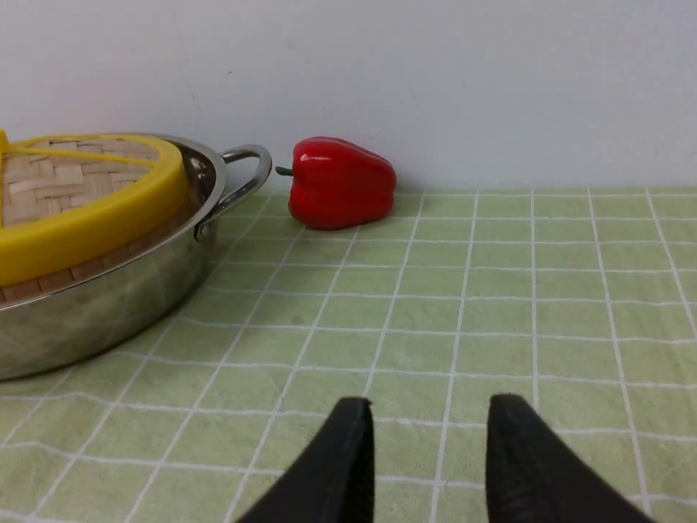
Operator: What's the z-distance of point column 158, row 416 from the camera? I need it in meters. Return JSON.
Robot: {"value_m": 0.382}
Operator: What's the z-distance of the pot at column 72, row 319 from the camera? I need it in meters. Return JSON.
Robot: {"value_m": 0.394}
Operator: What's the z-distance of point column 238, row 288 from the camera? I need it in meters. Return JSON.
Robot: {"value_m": 0.490}
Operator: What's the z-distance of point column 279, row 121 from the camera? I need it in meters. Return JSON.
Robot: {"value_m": 0.594}
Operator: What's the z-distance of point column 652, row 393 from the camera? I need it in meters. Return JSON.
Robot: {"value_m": 0.342}
